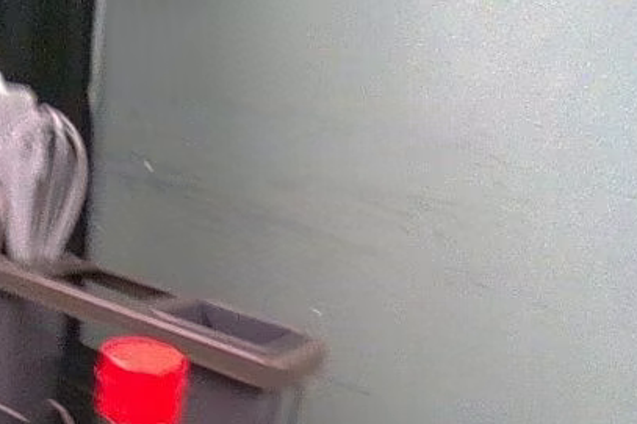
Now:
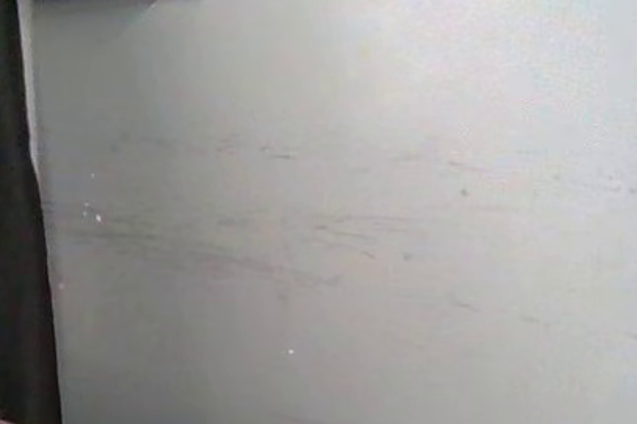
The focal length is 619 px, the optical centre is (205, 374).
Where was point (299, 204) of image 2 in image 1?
[346, 176]
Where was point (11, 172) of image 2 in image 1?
[71, 111]
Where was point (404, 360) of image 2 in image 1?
[421, 329]
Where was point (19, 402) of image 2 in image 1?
hidden
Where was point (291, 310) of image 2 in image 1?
[323, 273]
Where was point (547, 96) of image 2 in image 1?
[585, 107]
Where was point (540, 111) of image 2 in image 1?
[577, 120]
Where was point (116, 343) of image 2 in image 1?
hidden
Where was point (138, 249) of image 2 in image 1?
[183, 200]
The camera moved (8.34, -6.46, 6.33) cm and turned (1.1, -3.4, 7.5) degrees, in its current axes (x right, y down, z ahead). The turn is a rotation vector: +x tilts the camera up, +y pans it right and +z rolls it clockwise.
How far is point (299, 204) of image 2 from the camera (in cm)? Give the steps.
In image 1: (346, 176)
Lens distortion: small
Corrected for the turn = (346, 176) rotated by (-1.1, 3.4, -7.5) degrees = (357, 167)
Disparity in x = 357 − 299 = 58 px
Pixels from centre = 357 − 205 = 152 px
Depth = (focal length × move right − pixels from centre × move ahead) ÷ disparity = (619 × 8.34 − 152 × 6.33) ÷ 58 = (5162.46 − 962.16) ÷ 58 = 4200.3 ÷ 58 = 72.4 cm
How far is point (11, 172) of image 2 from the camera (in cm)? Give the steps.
In image 1: (71, 111)
Lens distortion: small
Corrected for the turn = (71, 111) rotated by (-1.1, 3.4, -7.5) degrees = (78, 145)
Disparity in x = 78 − 11 = 67 px
Pixels from centre = 78 − 205 = -127 px
Depth = (focal length × move right − pixels from centre × move ahead) ÷ disparity = (619 × 8.34 − (-127) × 6.33) ÷ 67 = (5162.46 − (-803.91)) ÷ 67 = 5966.37 ÷ 67 = 89.1 cm
